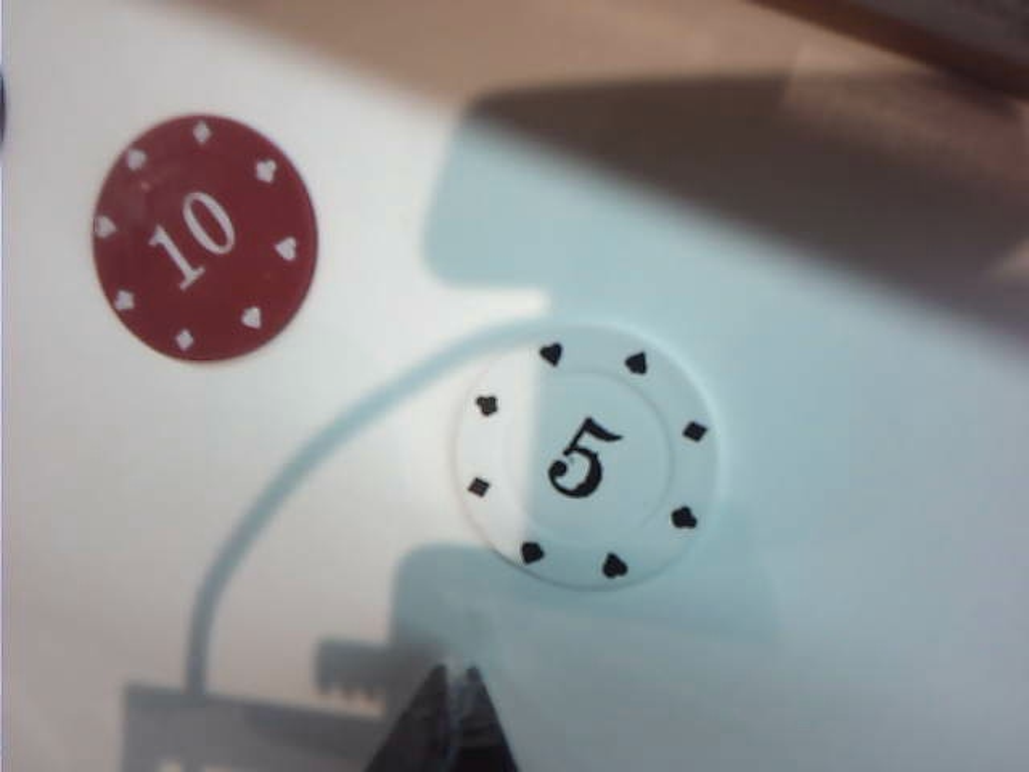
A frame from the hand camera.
Operator: Determine whether the white chip located at (587, 465) is narrower than 20 mm.
Robot: no
Operator: I want to know how far the dark red chip located at (204, 232) is from the white chip located at (587, 465). (Unit: millimetres)
Robot: 70 mm
Operator: what is distance of the dark red chip located at (204, 232) to the camera
(Unit: millimetres)
Robot: 115 mm
